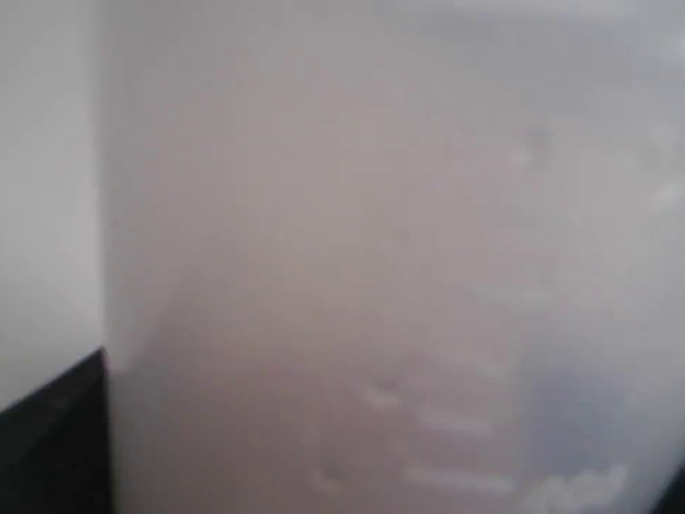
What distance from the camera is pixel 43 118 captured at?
0.316m

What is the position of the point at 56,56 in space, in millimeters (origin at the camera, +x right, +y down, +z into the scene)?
(-168, -118, 380)

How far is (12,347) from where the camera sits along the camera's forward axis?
0.650ft

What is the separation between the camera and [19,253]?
233mm

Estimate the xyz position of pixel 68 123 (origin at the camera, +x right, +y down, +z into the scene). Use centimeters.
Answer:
(-13.4, -6.6, 31.7)

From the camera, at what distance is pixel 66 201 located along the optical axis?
26.3cm

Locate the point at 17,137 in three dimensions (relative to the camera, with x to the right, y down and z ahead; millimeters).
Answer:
(-149, -55, 297)

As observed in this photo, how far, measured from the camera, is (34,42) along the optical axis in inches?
15.39

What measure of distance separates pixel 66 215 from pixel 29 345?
72mm

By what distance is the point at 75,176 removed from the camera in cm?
27.9

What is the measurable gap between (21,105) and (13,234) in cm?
11.3

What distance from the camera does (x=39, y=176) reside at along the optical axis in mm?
274

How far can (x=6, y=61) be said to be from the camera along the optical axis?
0.363 m

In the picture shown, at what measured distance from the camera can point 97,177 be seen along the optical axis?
0.929ft

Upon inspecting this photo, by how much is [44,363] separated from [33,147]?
136 millimetres
